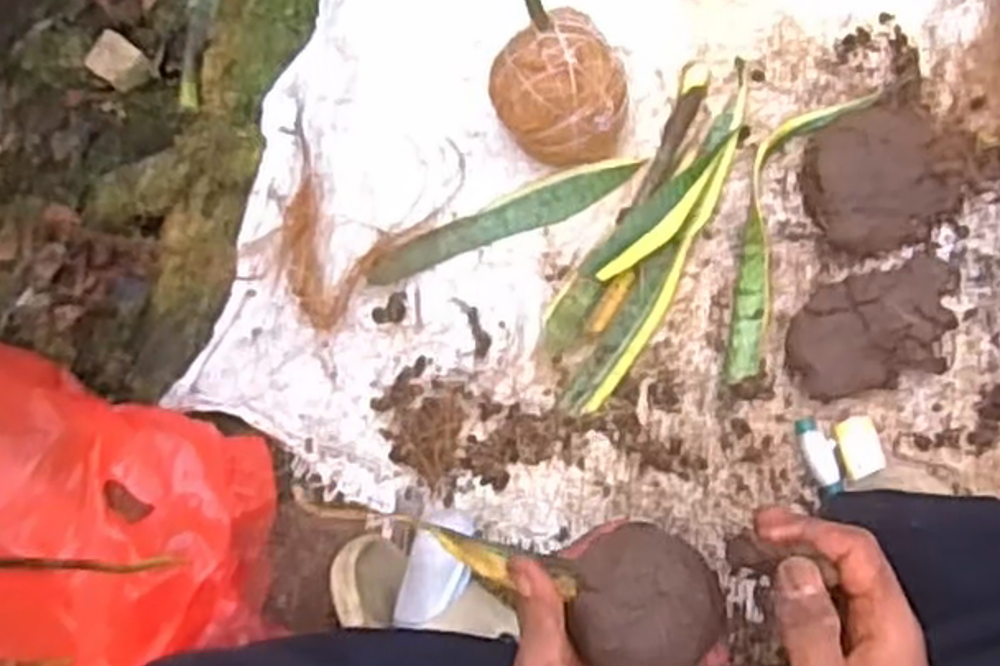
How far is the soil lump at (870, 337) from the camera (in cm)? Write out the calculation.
Edge pixels: (783, 345), (957, 289)
Actual span ~ 12.6 cm
Apparent span = sqrt((957 - 783)**2 + (345 - 289)**2) = 183 px
Focal length ~ 1080 px
Depth = focal length * actual span / apparent span = 1080 * 12.6 / 183 = 74.4 cm
